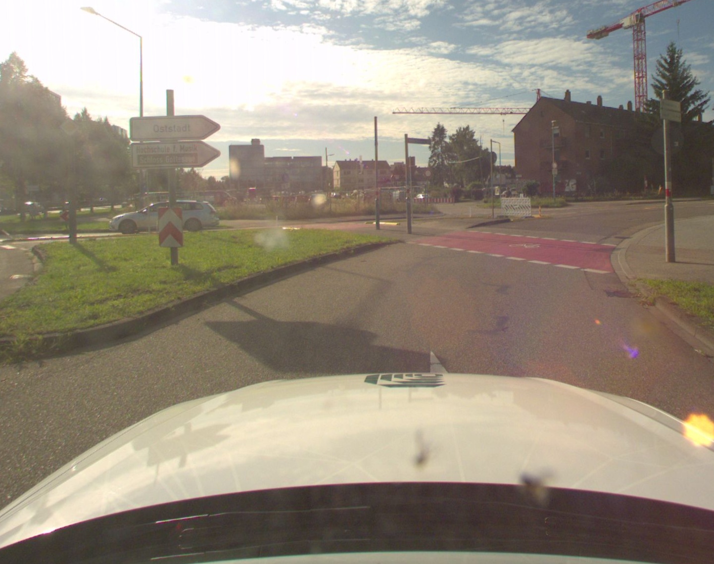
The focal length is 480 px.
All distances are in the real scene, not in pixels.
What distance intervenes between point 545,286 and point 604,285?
37.8 inches

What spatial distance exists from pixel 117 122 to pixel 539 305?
795 centimetres

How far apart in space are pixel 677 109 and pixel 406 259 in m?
6.55

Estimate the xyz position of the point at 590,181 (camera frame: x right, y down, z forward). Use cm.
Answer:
(2685, -1122, 5176)

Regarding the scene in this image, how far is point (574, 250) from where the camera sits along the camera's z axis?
11.8 meters

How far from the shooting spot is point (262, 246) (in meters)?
12.7

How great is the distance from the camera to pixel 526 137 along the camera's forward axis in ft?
196

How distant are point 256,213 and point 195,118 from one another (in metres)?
21.9

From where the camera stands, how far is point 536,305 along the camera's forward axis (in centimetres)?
637

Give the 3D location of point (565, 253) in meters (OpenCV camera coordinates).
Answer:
(5.08, -0.69, 11.33)

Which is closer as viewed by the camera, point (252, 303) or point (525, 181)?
point (252, 303)

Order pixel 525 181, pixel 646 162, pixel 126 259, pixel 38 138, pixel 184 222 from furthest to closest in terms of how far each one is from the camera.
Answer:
pixel 525 181 → pixel 646 162 → pixel 38 138 → pixel 126 259 → pixel 184 222

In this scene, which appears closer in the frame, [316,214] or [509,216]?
[509,216]

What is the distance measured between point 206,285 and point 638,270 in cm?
767

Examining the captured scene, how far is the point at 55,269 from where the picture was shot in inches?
390

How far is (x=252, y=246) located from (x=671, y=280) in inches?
379

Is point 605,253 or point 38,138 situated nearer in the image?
point 605,253

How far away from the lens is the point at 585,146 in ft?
179

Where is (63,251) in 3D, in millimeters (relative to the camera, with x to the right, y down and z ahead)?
(-7657, -913, 13418)

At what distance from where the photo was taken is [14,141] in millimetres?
41421

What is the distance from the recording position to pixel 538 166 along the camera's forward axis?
193ft

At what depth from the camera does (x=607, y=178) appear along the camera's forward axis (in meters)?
51.7

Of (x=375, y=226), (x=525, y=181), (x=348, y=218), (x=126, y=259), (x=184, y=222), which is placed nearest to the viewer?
(x=184, y=222)
